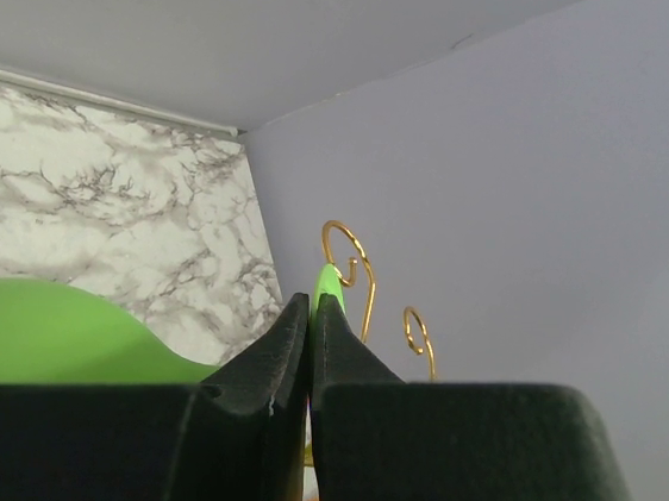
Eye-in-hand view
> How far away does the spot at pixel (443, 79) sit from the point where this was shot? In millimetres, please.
739 millimetres
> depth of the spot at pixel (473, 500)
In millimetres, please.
29 millimetres
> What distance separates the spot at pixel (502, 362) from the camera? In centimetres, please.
74.2 centimetres
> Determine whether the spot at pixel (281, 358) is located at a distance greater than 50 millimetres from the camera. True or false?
true
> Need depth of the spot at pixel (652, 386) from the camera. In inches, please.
26.0 inches
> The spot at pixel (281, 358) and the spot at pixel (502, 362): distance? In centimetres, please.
72.4 centimetres
